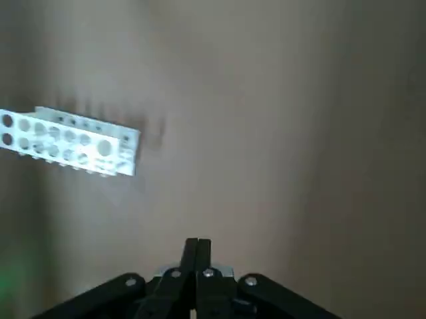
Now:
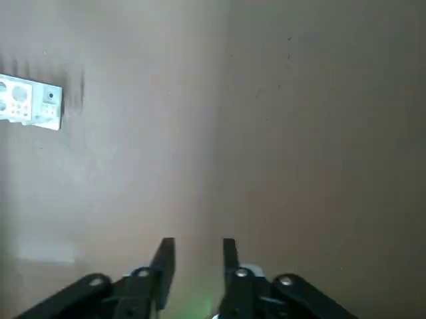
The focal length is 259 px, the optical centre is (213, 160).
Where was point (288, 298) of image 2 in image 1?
on the gripper
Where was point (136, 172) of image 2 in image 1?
[215, 222]
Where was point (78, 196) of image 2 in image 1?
[151, 242]
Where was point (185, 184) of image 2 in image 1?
[269, 236]
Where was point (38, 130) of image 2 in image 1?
[110, 174]
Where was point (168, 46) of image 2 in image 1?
[263, 89]
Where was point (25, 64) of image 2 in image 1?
[101, 105]
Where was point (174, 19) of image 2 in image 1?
[273, 60]
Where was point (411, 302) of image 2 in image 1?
out of view
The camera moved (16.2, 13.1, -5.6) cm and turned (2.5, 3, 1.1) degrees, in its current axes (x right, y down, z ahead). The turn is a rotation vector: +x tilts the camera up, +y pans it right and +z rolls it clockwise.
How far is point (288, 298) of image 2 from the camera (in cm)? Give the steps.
In image 1: it moves with the camera, so can't triangulate
Depth by eye ≈ 9.5 cm
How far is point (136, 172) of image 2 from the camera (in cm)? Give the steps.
In image 1: (215, 222)
Lens distortion: small
With the camera's turn undone = (215, 222) rotated by (-2.5, -3, -1.1) degrees = (203, 234)
Parallax in x = 203 - 136 = 67 px
Pixels from centre = 203 - 213 = -10 px
Depth = (focal length · move right - pixels from centre · move ahead) / parallax = (259 · 16.2 - (-10) · (-5.6)) / 67 = (4195.8 - 56) / 67 = 4139.8 / 67 = 61.8 cm
